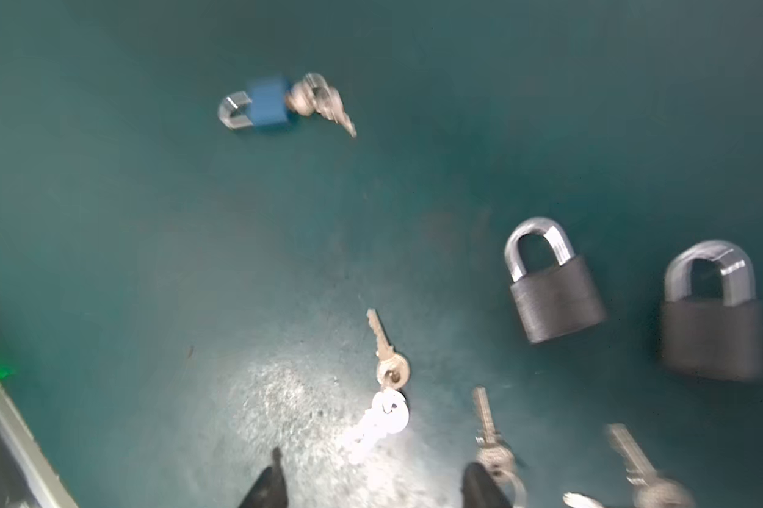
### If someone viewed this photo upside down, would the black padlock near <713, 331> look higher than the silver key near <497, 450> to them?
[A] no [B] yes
A

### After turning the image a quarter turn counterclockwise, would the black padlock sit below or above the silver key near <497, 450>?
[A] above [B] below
A

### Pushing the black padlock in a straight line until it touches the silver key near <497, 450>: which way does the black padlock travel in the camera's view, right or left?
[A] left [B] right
A

